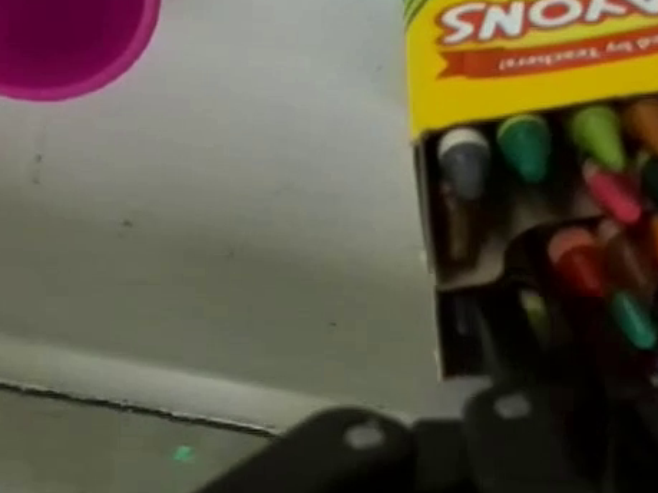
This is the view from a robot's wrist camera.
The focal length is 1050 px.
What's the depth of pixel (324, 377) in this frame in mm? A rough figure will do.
340 mm

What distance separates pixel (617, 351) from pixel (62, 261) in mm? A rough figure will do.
203 mm

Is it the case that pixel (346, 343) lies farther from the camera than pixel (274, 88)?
yep

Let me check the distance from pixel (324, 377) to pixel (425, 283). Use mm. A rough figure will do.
52 mm

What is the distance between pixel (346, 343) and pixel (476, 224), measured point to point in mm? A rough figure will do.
159 mm

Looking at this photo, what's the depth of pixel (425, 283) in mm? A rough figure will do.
312 mm

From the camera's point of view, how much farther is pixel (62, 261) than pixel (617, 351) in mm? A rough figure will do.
165 mm

